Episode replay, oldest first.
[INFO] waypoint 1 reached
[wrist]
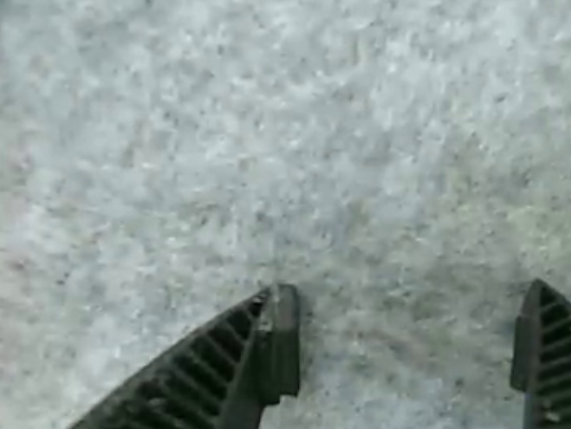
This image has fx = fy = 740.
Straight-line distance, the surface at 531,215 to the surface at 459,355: 0.027 m.
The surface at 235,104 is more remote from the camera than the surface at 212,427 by 0.023 m.
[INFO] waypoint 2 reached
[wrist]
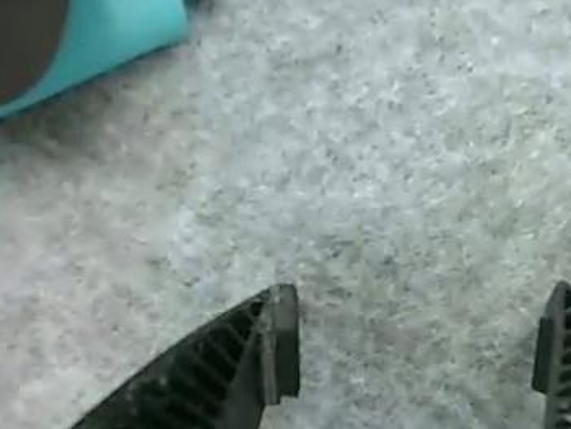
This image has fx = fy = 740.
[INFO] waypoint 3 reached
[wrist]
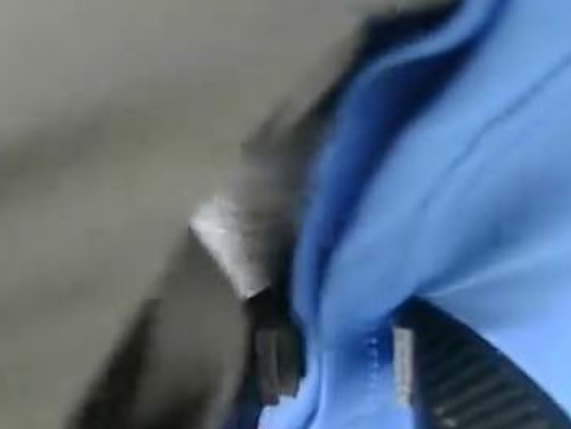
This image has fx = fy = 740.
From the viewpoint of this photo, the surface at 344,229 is 0.114 m away.
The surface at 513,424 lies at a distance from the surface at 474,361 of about 0.013 m.
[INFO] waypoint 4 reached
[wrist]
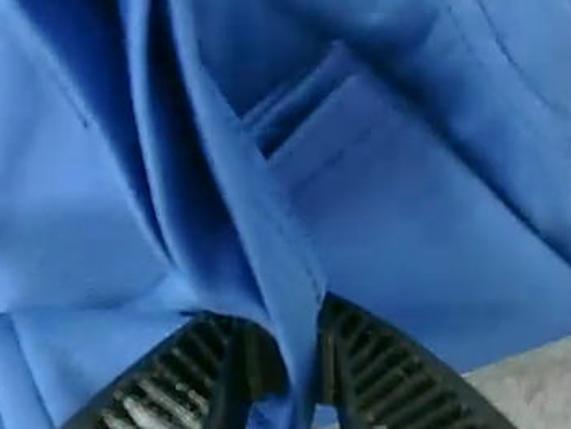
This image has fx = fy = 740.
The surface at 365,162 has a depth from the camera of 0.166 m.
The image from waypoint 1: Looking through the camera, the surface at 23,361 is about 0.129 m away.
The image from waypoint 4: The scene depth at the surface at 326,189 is 0.168 m.
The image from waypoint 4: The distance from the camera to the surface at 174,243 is 0.112 m.
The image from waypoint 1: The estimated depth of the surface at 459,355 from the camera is 0.127 m.
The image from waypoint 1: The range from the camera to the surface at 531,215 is 0.120 m.
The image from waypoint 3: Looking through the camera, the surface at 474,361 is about 0.103 m away.
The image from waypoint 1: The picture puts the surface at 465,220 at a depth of 0.121 m.
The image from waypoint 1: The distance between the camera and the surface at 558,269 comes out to 0.123 m.
